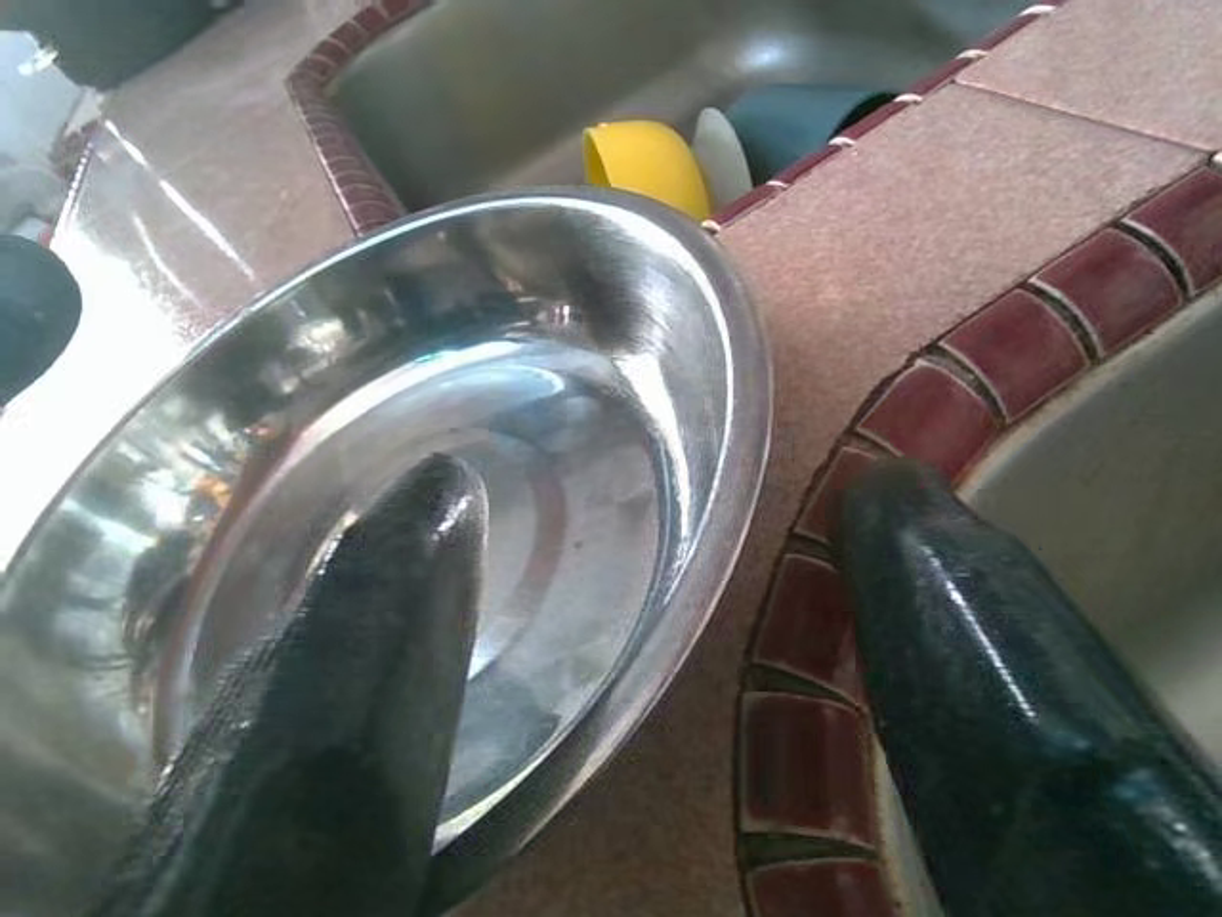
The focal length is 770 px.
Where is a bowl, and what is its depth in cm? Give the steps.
Location: (642, 157)
Edges: (583, 139), (701, 178)
Apparent size = sqrt((701 - 583)**2 + (178 - 139)**2) = 124 px
Physical size ~ 6.2 cm
Depth = focal length * physical size / apparent size = 770 * 6.2 / 124 = 38.5 cm
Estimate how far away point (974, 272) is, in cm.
13.5
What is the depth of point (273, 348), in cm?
17.9
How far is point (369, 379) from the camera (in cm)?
18.4
